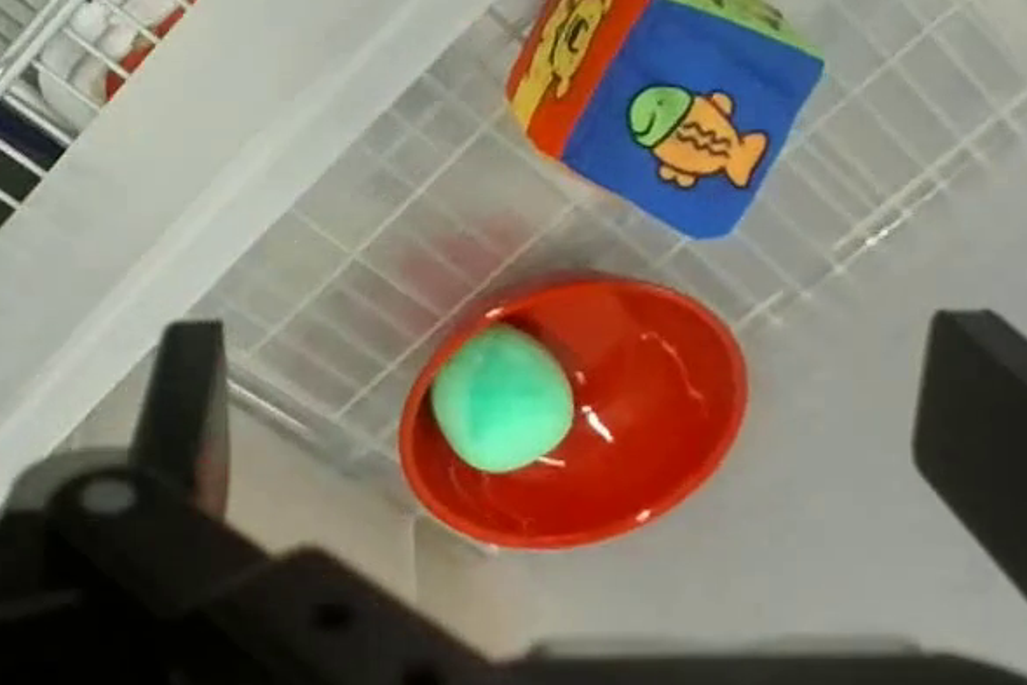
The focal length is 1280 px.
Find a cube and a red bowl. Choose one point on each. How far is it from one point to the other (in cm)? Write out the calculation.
Cube: at (687, 98), depth ~ 46.4 cm
Red bowl: at (656, 403), depth ~ 63.9 cm
Gap in the image plane ~ 13.7 cm
Depth gap = 63.9 - 46.4 = 17.5 cm
Straight-line distance = sqrt(gap in the image plane**2 + depth gap**2) = sqrt(13.7**2 + 17.5**2) = 22.2 cm
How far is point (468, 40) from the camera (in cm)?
53.6
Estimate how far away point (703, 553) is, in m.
0.721
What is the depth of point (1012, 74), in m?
0.573
